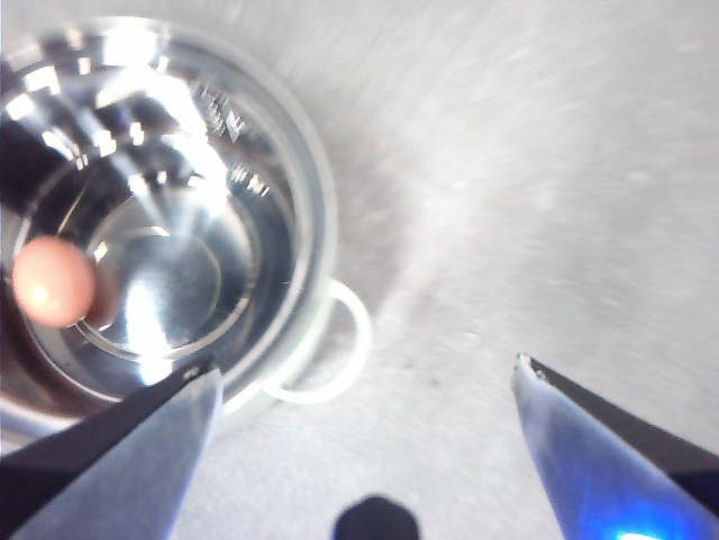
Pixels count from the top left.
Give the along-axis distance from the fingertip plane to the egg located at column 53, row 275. 179 millimeters from the fingertips.
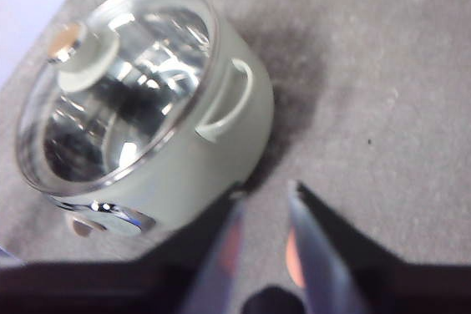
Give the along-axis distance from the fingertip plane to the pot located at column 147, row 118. 327 millimeters from the fingertips.
